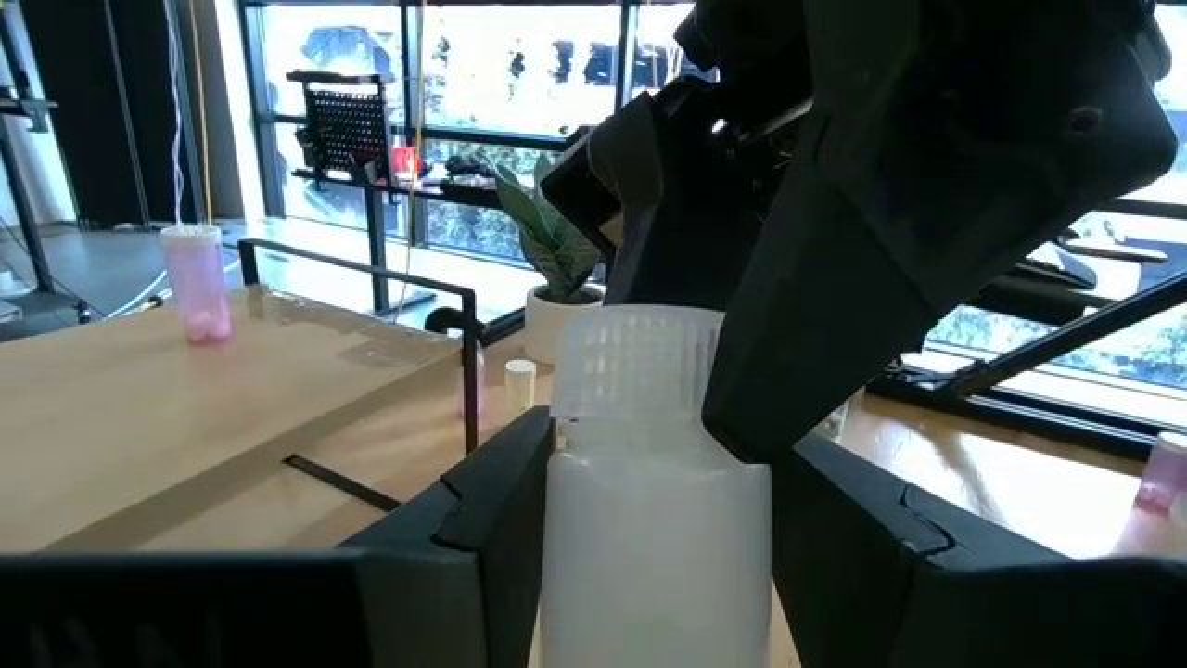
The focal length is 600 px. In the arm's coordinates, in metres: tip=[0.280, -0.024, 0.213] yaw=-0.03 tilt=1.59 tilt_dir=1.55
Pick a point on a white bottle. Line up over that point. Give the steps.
White bottle: at (653, 490)
Spot straight below the gripper: below the image
Gap right in the image ≈ -0.004 m
Gap up in the image ≈ -0.027 m, ignoring height (the point only appears above the landing spot because of the viewpoint)
Image right, in the arm's axes = (cos(yaw), sin(yaw)) = (cos(-0.03), sin(-0.03)) = (1.000, -0.030)
Image up, in the arm's axes = (-sin(yaw), cos(yaw)) = (0.030, 1.000)
Move = gap right · image right + gap up · image up = -0.004 · (1.000, -0.030) + (-0.027) · (0.030, 1.000) = (-0.005, -0.027) m
Target = tip + move = (0.280, -0.024) + (-0.005, -0.027) = (0.275, -0.051) m
Length of the move = √((-0.005)² + (-0.027)²) = 0.027 m
Lined up already (within 0.02 m)? 0.027 ≥ 0.02, so no
